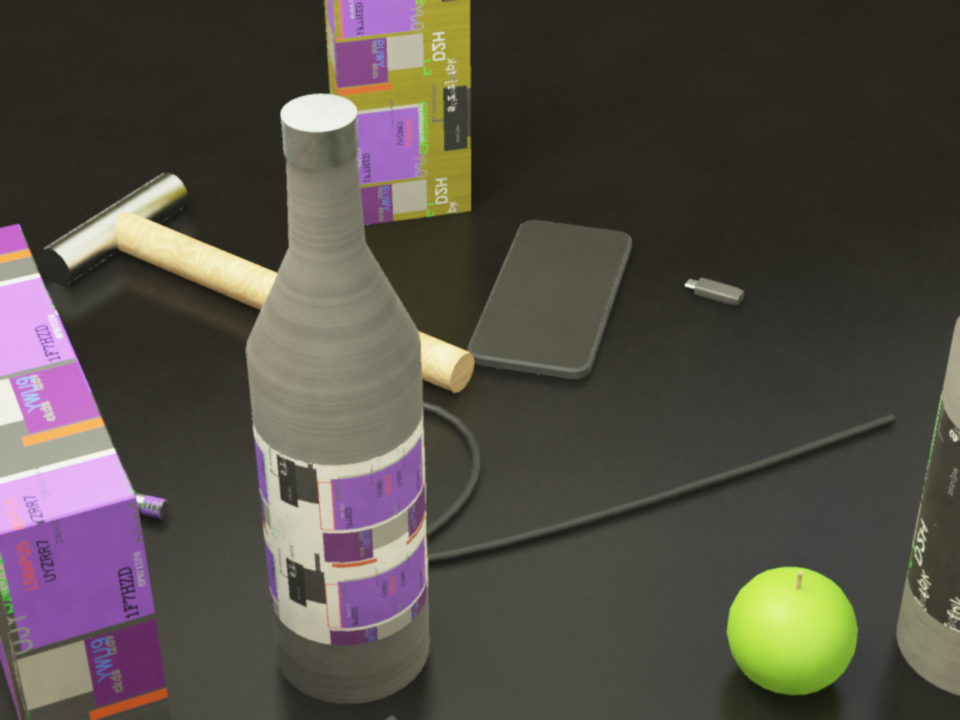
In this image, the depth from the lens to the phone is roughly 112 centimeters.
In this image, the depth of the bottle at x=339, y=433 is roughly 77 centimeters.
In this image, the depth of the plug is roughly 113 centimeters.
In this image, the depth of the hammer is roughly 113 centimeters.
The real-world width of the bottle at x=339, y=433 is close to 7 centimeters.
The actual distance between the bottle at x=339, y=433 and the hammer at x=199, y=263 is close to 39 centimeters.
